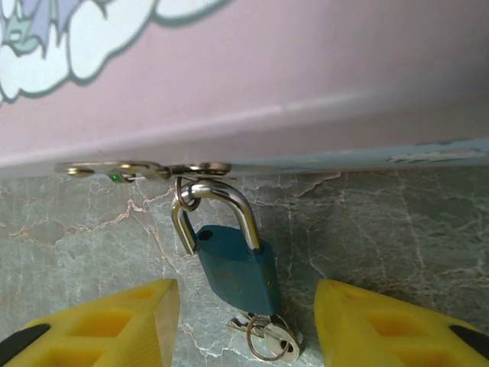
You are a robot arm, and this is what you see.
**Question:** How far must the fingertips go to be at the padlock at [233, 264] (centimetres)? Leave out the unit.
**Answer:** 1.4

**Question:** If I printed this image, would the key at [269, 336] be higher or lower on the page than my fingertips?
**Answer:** Lower.

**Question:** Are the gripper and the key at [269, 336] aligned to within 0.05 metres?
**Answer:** Yes.

